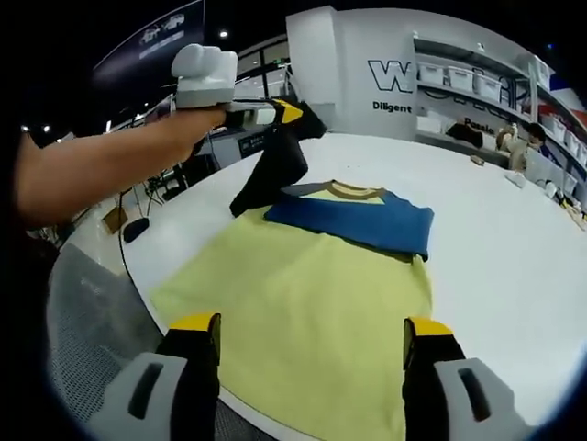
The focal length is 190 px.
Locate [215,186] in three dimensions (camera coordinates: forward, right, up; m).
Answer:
(0.558, -0.281, 0.140)

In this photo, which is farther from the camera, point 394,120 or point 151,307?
point 394,120

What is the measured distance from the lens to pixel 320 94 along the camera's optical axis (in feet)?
6.772

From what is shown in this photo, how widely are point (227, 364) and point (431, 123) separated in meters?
2.224

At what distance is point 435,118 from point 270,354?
2.298 meters

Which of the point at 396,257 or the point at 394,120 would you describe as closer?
the point at 396,257

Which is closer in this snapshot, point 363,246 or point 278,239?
point 363,246

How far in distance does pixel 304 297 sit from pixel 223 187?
0.446 meters

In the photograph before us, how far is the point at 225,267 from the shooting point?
267 millimetres

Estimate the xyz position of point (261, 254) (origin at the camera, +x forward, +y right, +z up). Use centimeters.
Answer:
(28.3, -6.2, -3.7)

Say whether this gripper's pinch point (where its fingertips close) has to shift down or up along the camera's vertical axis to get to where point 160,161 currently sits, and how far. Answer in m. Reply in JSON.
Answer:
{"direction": "up", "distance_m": 0.126}

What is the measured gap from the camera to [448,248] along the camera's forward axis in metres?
0.246

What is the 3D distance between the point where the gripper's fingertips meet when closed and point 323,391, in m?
0.089

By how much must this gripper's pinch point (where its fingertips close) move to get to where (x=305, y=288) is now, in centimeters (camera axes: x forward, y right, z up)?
(10.0, -0.9, -1.6)

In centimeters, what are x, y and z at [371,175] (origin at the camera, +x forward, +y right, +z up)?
(48.7, 18.4, 14.6)

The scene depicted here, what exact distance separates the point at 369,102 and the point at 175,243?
8.889ft

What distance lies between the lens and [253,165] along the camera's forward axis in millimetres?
668

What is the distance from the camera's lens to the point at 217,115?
0.547 feet

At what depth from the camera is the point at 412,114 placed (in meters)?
1.882

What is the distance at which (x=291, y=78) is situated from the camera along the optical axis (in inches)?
78.57

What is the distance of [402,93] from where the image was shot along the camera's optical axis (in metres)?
1.783

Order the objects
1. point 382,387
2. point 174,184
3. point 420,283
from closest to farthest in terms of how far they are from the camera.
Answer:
point 382,387, point 420,283, point 174,184

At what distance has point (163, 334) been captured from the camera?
17.7 centimetres

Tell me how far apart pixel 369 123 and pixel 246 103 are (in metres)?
2.622

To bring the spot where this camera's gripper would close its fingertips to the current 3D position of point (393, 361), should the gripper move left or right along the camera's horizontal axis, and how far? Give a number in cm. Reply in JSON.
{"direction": "right", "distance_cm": 7.4}

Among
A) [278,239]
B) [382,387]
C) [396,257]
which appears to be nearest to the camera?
[382,387]

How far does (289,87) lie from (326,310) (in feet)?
9.041
